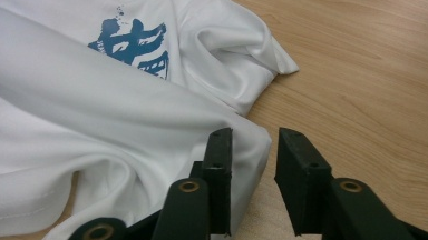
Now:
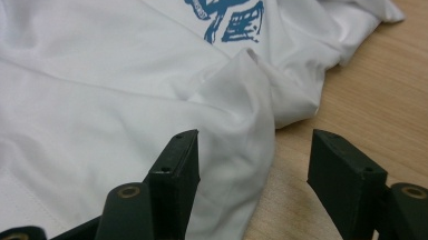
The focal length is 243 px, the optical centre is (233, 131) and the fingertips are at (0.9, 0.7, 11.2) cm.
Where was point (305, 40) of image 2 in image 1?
[206, 96]
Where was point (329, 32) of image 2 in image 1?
[228, 87]
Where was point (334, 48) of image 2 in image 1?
[231, 106]
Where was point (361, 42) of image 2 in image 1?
[257, 97]
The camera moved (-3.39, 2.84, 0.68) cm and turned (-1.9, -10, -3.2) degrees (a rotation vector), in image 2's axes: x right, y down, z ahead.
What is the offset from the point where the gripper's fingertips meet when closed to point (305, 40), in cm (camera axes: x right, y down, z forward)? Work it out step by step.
Match in image 1: (206, 96)
Lens distortion: small
Corrected for the turn = (206, 96) rotated by (1.9, 10, 3.2) degrees = (251, 88)
Disparity in x = 251 - 305 = -54 px
Pixels from centre = 251 - 233 = 18 px
Depth = (focal length · move right - pixels from centre · move ahead) / disparity = (243 · (-3.39) - 18 · 0.68) / (-54) = (-823.77 - 12.24) / (-54) = -836.01 / (-54) = 15.5 cm
Right of the camera = (x - centre x) · depth / focal length = (305 - 233) · 15.5 / 243 = 4.6 cm
Down from the camera = (y - centre y) · depth / focal length = (40 - 131) · 15.5 / 243 = -5.8 cm
Offset = (right, down, depth) - fingertips = (4.6, -5.8, 15.5) - (0.9, 0.7, 11.2) = (3.7, -6.5, 4.3) cm
Would closing now pinch that exact spot? no
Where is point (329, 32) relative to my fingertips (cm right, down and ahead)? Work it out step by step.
Match in image 1: (228, 87)
Lens distortion: small
Corrected for the turn = (228, 87) rotated by (1.9, 10, 3.2) degrees = (274, 79)
Disparity in x = 274 - 329 = -55 px
Pixels from centre = 274 - 233 = 41 px
Depth = (focal length · move right - pixels from centre · move ahead) / disparity = (243 · (-3.39) - 41 · 0.68) / (-55) = (-823.77 - 27.88) / (-55) = -851.65 / (-55) = 15.5 cm
Right of the camera = (x - centre x) · depth / focal length = (329 - 233) · 15.5 / 243 = 6.1 cm
Down from the camera = (y - centre y) · depth / focal length = (32 - 131) · 15.5 / 243 = -6.3 cm
Offset = (right, down, depth) - fingertips = (6.1, -6.3, 15.5) - (0.9, 0.7, 11.2) = (5.2, -7.0, 4.3) cm
Would closing now pinch that exact spot? no
